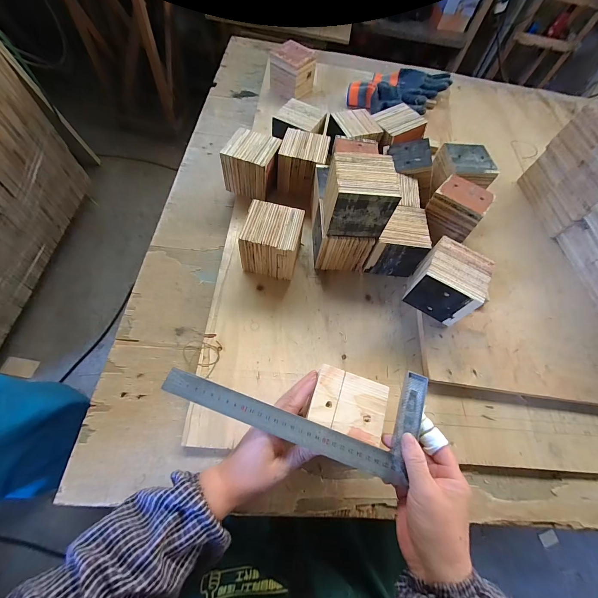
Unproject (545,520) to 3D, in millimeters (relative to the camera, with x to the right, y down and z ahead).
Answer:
(349, 313, 396)

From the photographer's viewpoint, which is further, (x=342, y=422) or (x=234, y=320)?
(x=234, y=320)

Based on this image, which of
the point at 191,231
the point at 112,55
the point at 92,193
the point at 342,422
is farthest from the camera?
the point at 112,55

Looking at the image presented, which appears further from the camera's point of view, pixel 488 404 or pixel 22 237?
pixel 22 237

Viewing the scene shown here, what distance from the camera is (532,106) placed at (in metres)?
1.01

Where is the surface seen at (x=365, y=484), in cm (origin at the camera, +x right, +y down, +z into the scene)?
(9.2, 25.5, 38.5)

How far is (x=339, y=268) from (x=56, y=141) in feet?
4.48

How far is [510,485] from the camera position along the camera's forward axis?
0.41 m

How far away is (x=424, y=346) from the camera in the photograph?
1.516 feet

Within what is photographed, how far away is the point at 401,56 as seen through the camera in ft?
6.23

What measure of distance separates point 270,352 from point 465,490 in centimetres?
29.3

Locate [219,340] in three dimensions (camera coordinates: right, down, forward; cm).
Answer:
(-12.9, 6.7, 45.3)

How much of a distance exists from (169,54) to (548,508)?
7.115 ft

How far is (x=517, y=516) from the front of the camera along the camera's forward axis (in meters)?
0.39

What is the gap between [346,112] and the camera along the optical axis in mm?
647

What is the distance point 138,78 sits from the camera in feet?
5.36

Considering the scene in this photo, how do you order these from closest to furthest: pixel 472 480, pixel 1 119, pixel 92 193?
1. pixel 472 480
2. pixel 1 119
3. pixel 92 193

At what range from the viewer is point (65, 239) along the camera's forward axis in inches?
46.04

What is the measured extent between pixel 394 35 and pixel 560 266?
218.1cm

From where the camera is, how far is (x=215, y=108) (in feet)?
2.58

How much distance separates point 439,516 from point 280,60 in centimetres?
99.6

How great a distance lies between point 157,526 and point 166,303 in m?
0.32

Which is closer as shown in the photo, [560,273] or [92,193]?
[560,273]
